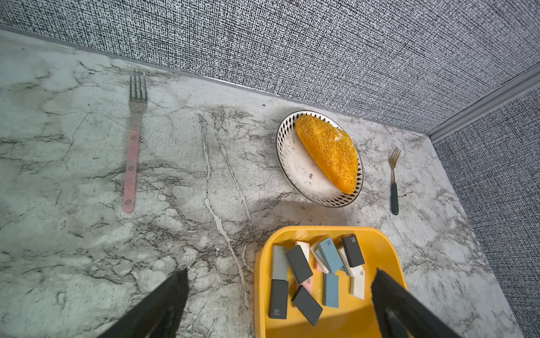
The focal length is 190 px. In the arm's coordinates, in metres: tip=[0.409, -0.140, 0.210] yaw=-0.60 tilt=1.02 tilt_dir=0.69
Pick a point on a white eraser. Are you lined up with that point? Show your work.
White eraser: pixel (359, 279)
Going straight down, the gripper lands at: (217, 279)
Gap right in the image: about 0.235 m
Gap up in the image: about 0.000 m
Image right, in the arm's axes = (cos(yaw), sin(yaw)) = (cos(-0.60), sin(-0.60)) = (0.825, -0.565)
Image up, in the arm's axes = (-sin(yaw), cos(yaw)) = (0.565, 0.825)
Move = gap right * image right + gap up * image up = 0.235 * (0.825, -0.565) + 0.000 * (0.565, 0.825) = (0.194, -0.133) m
Goal = tip + move = (0.409, -0.140) + (0.194, -0.133) = (0.603, -0.273) m
Length of the move = sqrt(0.194^2 + (-0.133)^2) = 0.235 m
Lined up (within 0.02 m)? 0.235 >= 0.02, so no
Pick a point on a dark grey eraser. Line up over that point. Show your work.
Dark grey eraser: pixel (304, 302)
Going straight down, the gripper lands at: (217, 279)
Gap right in the image: about 0.120 m
Gap up in the image: about -0.026 m
Image right, in the arm's axes = (cos(yaw), sin(yaw)) = (cos(-0.60), sin(-0.60)) = (0.825, -0.565)
Image up, in the arm's axes = (-sin(yaw), cos(yaw)) = (0.565, 0.825)
Move = gap right * image right + gap up * image up = 0.120 * (0.825, -0.565) + (-0.026) * (0.565, 0.825) = (0.084, -0.089) m
Goal = tip + move = (0.409, -0.140) + (0.084, -0.089) = (0.493, -0.229) m
Length of the move = sqrt(0.084^2 + (-0.089)^2) = 0.122 m
Lined up to begin with (within 0.02 m)? 0.122 >= 0.02, so no
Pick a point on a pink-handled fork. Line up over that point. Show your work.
Pink-handled fork: pixel (137, 86)
Going straight down, the gripper lands at: (217, 279)
Gap right in the image: about -0.166 m
Gap up in the image: about 0.261 m
Image right, in the arm's axes = (cos(yaw), sin(yaw)) = (cos(-0.60), sin(-0.60)) = (0.825, -0.565)
Image up, in the arm's axes = (-sin(yaw), cos(yaw)) = (0.565, 0.825)
Move = gap right * image right + gap up * image up = -0.166 * (0.825, -0.565) + 0.261 * (0.565, 0.825) = (0.011, 0.309) m
Goal = tip + move = (0.409, -0.140) + (0.011, 0.309) = (0.420, 0.169) m
Length of the move = sqrt(0.011^2 + 0.309^2) = 0.309 m
Lined up to begin with (within 0.02 m)? 0.309 >= 0.02, so no
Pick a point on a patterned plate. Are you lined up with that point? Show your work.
Patterned plate: pixel (302, 171)
Going straight down, the gripper lands at: (217, 279)
Gap right in the image: about 0.137 m
Gap up in the image: about 0.174 m
Image right, in the arm's axes = (cos(yaw), sin(yaw)) = (cos(-0.60), sin(-0.60)) = (0.825, -0.565)
Image up, in the arm's axes = (-sin(yaw), cos(yaw)) = (0.565, 0.825)
Move = gap right * image right + gap up * image up = 0.137 * (0.825, -0.565) + 0.174 * (0.565, 0.825) = (0.211, 0.066) m
Goal = tip + move = (0.409, -0.140) + (0.211, 0.066) = (0.620, -0.074) m
Length of the move = sqrt(0.211^2 + 0.066^2) = 0.221 m
Lined up (within 0.02 m)? 0.221 >= 0.02, so no
